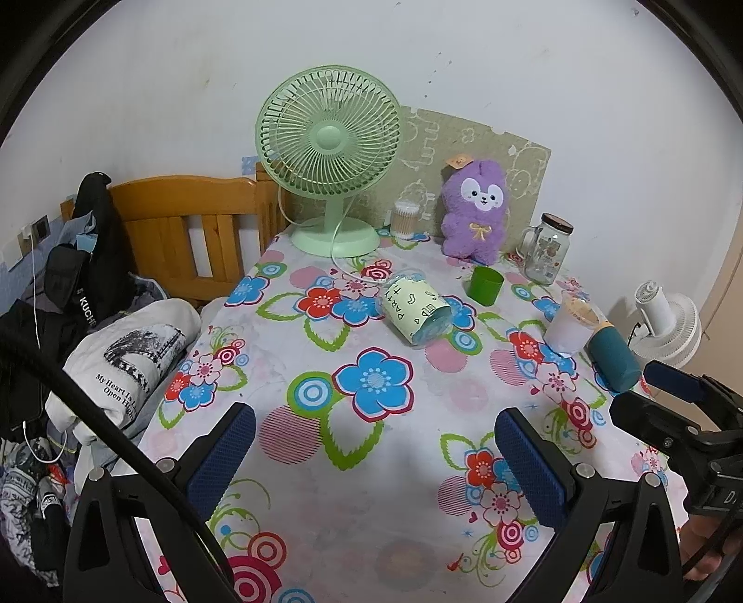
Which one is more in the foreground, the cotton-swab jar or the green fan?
The green fan is in front.
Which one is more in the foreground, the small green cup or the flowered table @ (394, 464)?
The flowered table is in front.
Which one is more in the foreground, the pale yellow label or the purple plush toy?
The pale yellow label is in front.
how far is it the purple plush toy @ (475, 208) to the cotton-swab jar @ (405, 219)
approx 14.9 centimeters
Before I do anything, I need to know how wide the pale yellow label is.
Around 6.0 centimeters across.
